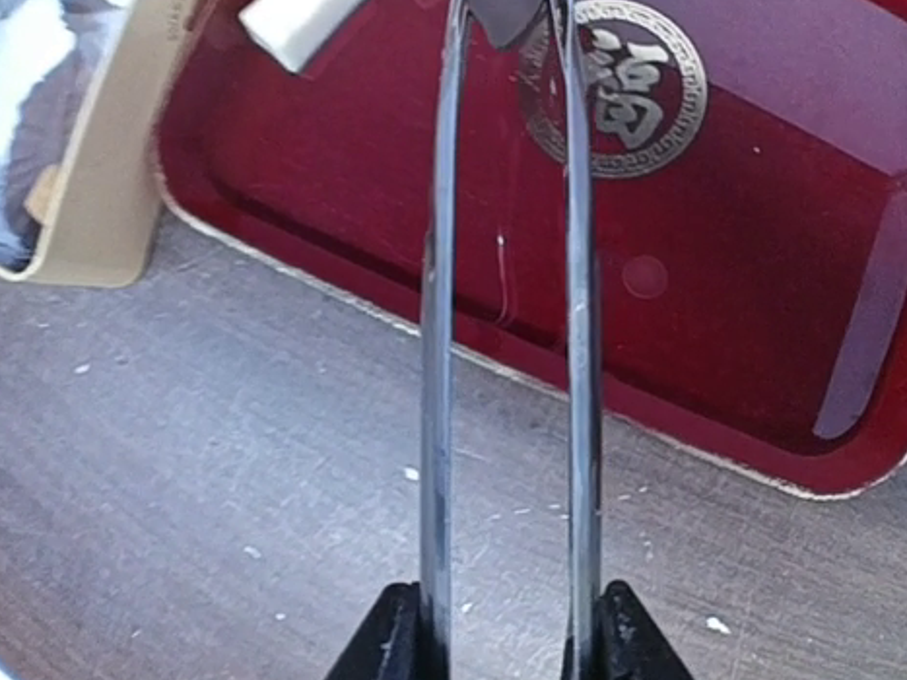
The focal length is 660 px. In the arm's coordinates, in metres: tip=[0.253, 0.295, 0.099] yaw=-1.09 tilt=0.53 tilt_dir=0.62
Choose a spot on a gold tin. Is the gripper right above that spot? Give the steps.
Gold tin: at (119, 166)
Spot straight below the gripper: (534, 485)
Error right in the picture: about -0.114 m
Error up in the picture: about 0.091 m
Picture right, in the arm's axes = (cos(yaw), sin(yaw)) = (cos(-1.09), sin(-1.09)) = (0.462, -0.887)
Picture up, in the arm's axes = (-sin(yaw), cos(yaw)) = (0.887, 0.462)
Move = error right * picture right + error up * picture up = -0.114 * (0.462, -0.887) + 0.091 * (0.887, 0.462) = (0.028, 0.143) m
Target = tip + move = (0.253, 0.295) + (0.028, 0.143) = (0.281, 0.438) m
Length of the move = sqrt(0.028^2 + 0.143^2) = 0.146 m
Lined up (within 0.02 m)? 0.146 >= 0.02, so no
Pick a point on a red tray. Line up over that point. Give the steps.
Red tray: at (779, 185)
Spot straight below the gripper: (534, 485)
Error right in the picture: about 0.074 m
Error up in the picture: about 0.083 m
Picture right, in the arm's axes = (cos(yaw), sin(yaw)) = (cos(-1.09), sin(-1.09)) = (0.462, -0.887)
Picture up, in the arm's axes = (-sin(yaw), cos(yaw)) = (0.887, 0.462)
Move = error right * picture right + error up * picture up = 0.074 * (0.462, -0.887) + 0.083 * (0.887, 0.462) = (0.108, -0.027) m
Target = tip + move = (0.253, 0.295) + (0.108, -0.027) = (0.361, 0.268) m
Length of the move = sqrt(0.108^2 + (-0.027)^2) = 0.111 m
Lined up to begin with (within 0.02 m)? 0.111 >= 0.02, so no
